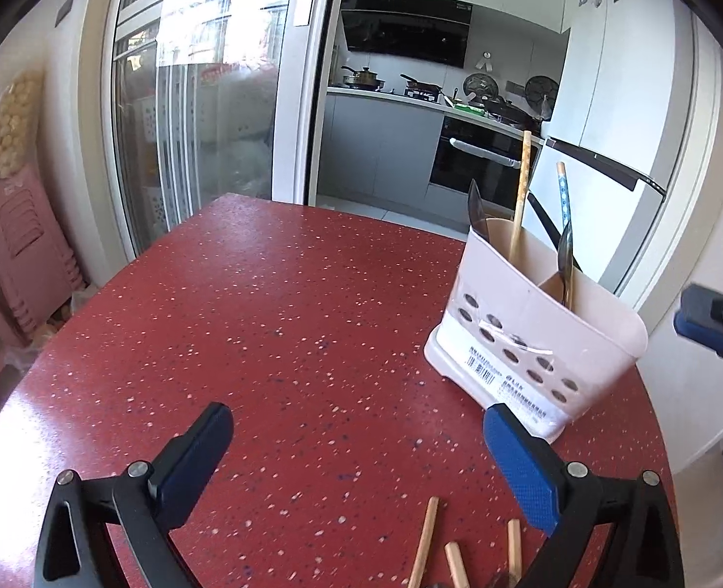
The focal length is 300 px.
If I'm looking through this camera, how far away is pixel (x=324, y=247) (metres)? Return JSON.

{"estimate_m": 0.403}

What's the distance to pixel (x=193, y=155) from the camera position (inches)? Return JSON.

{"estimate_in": 21.9}

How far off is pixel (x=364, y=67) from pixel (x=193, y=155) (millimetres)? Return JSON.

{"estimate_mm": 1722}

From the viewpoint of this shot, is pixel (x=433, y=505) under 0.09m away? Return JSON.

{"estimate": false}

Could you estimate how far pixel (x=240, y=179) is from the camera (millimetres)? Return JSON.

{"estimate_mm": 606}

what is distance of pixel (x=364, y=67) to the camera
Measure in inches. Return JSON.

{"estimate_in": 65.6}

